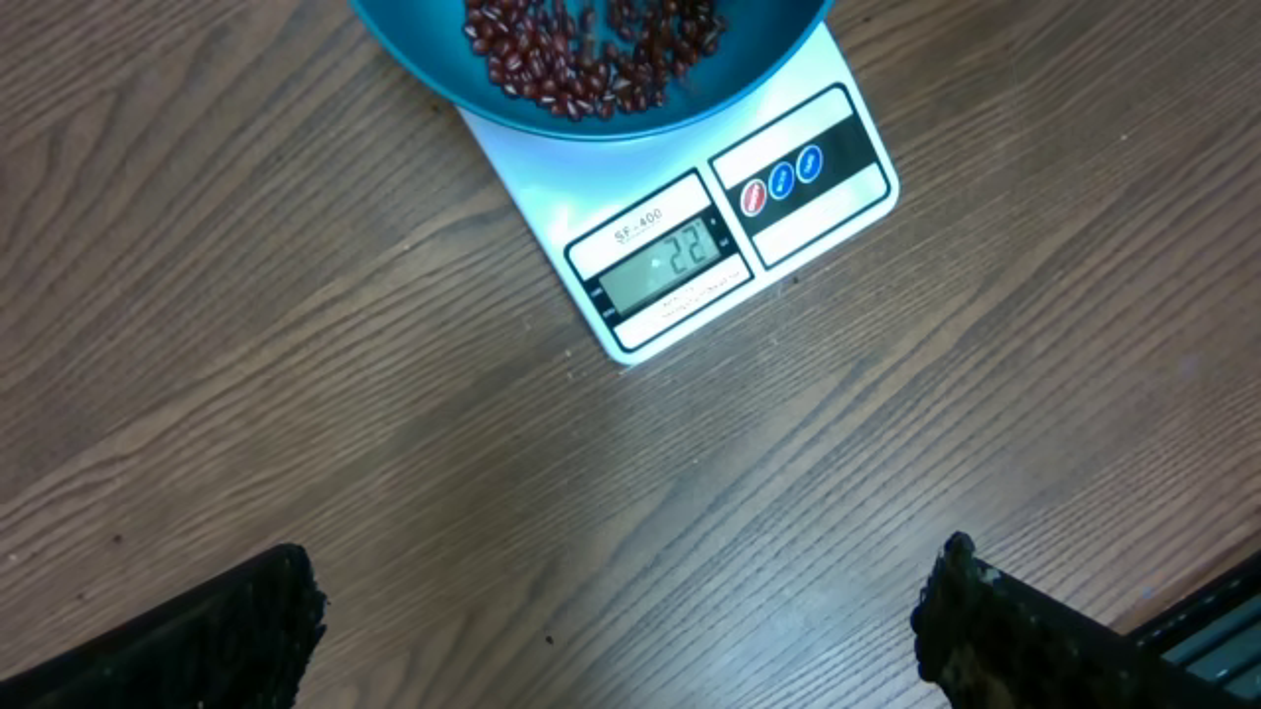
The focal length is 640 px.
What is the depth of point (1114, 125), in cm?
30.8
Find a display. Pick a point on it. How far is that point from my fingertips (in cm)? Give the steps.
Where the fingertips would meet: pixel (626, 582), depth: about 9.5 cm
Display: pixel (684, 253), depth: about 28.4 cm
Ahead = object depth - fingertip depth = 28.4 - 9.5 = 18.9 cm
Right of the fingertips: about 2.4 cm
Down from the fingertips: about -7.9 cm
Straight-line distance = sqrt(ahead^2 + right^2 + down^2) = sqrt(18.9^2 + 2.4^2 + (-7.9)^2) = 20.6 cm
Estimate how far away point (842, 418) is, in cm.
31.5
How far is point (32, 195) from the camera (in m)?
0.280
